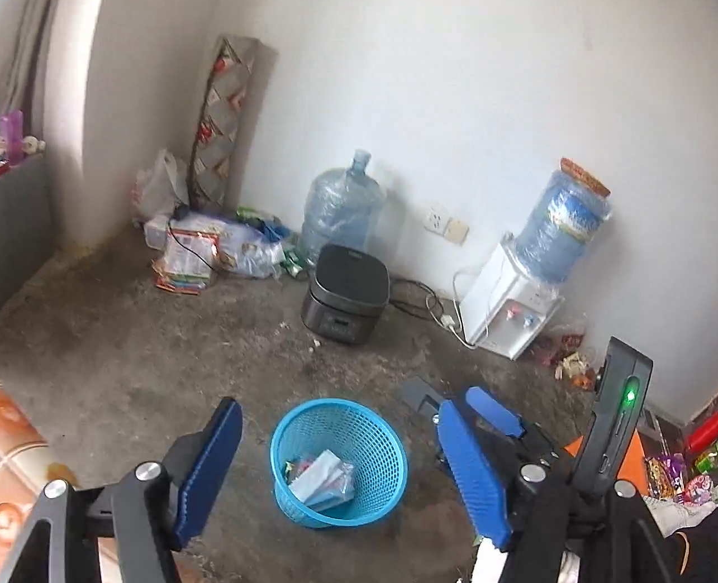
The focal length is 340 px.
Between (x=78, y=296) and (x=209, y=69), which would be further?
(x=209, y=69)

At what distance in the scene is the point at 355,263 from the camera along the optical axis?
106.0cm

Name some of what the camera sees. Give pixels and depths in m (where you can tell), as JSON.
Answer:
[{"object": "white water dispenser", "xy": [509, 307]}, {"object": "blue mesh basket", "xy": [280, 447]}, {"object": "water jug", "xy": [342, 206]}, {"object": "black rice cooker", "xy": [345, 296], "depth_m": 0.933}]

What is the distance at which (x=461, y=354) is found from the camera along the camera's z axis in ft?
4.016

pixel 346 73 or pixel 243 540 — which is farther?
pixel 346 73

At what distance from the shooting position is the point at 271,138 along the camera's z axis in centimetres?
124.7

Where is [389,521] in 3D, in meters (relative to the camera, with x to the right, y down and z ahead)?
(0.079, 0.521, 0.656)

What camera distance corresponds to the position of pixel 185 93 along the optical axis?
3.610ft

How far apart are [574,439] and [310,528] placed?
1.081 m

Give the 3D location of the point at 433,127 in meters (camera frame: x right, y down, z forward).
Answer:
(0.278, -0.602, 1.136)

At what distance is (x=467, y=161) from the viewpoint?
118.0 cm

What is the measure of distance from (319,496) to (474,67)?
4.472 feet

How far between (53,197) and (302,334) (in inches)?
41.25

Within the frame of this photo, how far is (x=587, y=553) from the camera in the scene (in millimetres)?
100

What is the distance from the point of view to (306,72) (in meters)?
1.084

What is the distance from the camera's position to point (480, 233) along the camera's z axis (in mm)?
1317

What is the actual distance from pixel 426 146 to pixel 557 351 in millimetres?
1080
